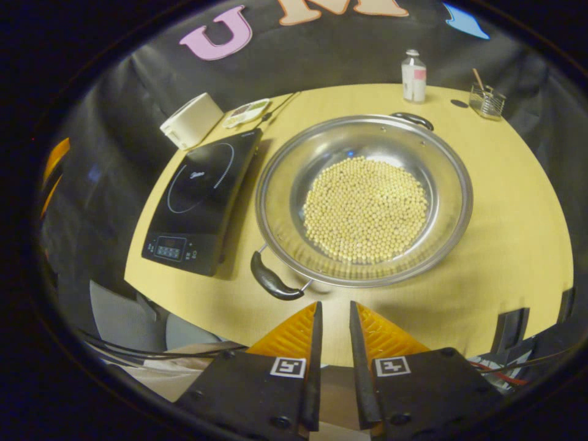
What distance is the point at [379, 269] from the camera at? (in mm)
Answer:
Around 202 millimeters.
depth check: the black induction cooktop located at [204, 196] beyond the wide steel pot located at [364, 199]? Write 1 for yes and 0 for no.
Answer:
1
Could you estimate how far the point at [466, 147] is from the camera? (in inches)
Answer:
I'd say 9.7 inches.
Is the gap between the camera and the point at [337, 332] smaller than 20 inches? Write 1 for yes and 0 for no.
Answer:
1
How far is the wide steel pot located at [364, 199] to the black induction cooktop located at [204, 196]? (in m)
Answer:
It comes to 0.298 meters.
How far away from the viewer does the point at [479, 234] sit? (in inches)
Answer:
The camera is 7.3 inches from the point at [479, 234].
